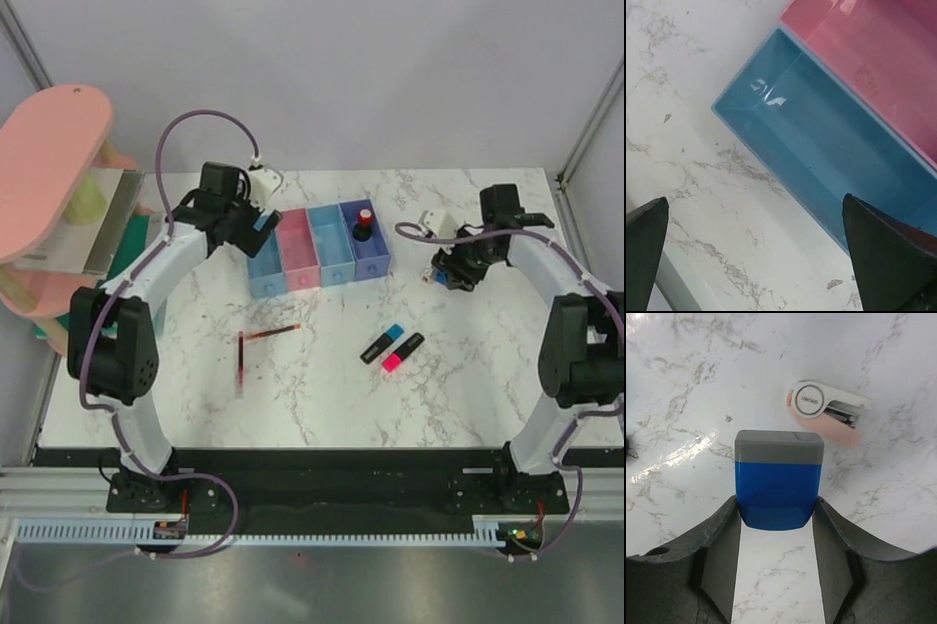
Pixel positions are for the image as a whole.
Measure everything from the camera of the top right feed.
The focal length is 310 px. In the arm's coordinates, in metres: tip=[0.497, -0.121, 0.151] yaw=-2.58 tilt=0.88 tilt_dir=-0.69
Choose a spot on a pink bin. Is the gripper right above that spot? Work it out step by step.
Pink bin: pixel (909, 78)
Where the gripper would land: (790, 185)
Error right in the image: about 0.079 m
Error up in the image: about 0.079 m
Image right, in the arm's axes = (cos(yaw), sin(yaw)) = (cos(-2.58), sin(-2.58)) = (-0.846, -0.533)
Image up, in the arm's axes = (-sin(yaw), cos(yaw)) = (0.533, -0.846)
Move = error right * image right + error up * image up = 0.079 * (-0.846, -0.533) + 0.079 * (0.533, -0.846) = (-0.025, -0.109) m
Goal = tip + move = (0.497, -0.121) + (-0.025, -0.109) = (0.472, -0.230) m
Length of the move = sqrt((-0.025)^2 + (-0.109)^2) = 0.112 m
Lined up (within 0.02 m)? 0.112 >= 0.02, so no
